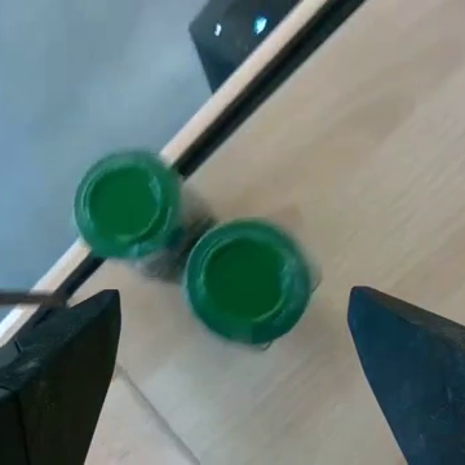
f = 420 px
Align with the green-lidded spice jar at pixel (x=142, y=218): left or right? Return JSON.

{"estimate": "left"}

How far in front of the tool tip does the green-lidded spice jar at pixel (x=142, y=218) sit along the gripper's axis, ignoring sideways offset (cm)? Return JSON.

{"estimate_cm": 5.1}

